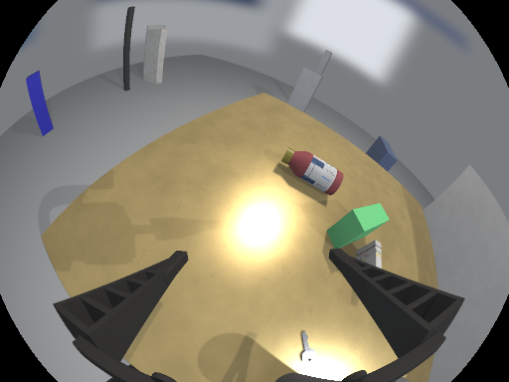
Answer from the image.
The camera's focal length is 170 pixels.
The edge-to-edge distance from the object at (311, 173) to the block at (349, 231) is 5.5 cm.
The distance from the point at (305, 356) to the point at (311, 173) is 27.2 cm.
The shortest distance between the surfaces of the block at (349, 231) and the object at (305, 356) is 13.1 cm.
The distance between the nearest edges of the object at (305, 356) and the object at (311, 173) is 22.6 cm.
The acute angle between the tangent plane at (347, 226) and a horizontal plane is 90°.
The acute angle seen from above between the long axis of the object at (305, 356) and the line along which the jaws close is 82°.
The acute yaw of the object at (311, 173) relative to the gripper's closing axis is 24°.
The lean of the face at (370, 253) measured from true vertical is 1°.
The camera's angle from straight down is 42°.
